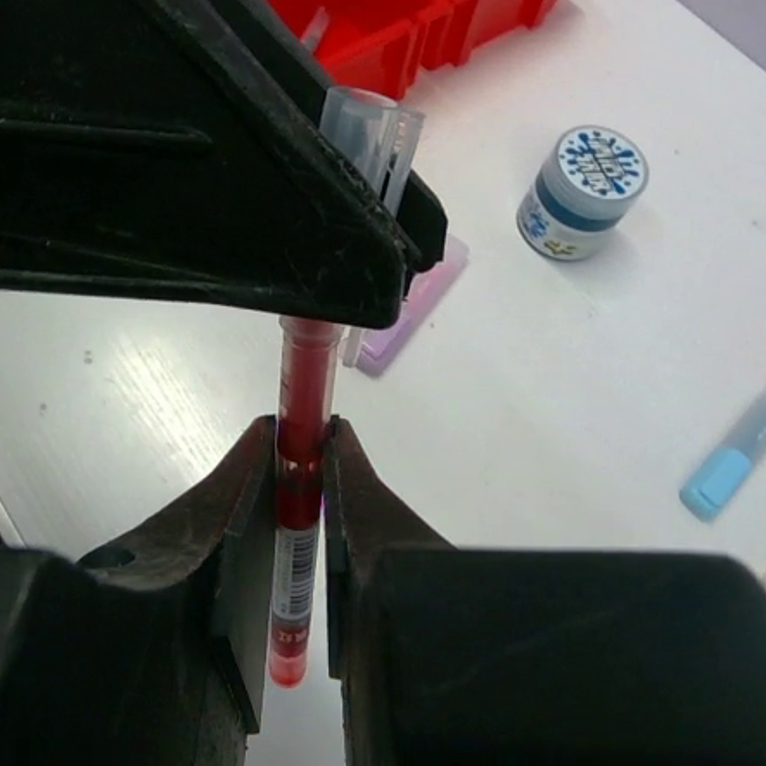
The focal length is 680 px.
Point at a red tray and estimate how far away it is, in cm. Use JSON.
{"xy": [410, 4], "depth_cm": 49.1}
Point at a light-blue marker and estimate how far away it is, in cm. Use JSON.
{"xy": [718, 479], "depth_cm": 40.7}
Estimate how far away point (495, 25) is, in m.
0.556
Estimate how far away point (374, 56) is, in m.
0.466
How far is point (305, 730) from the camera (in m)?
0.072
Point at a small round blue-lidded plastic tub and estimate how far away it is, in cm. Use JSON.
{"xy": [592, 177], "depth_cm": 43.1}
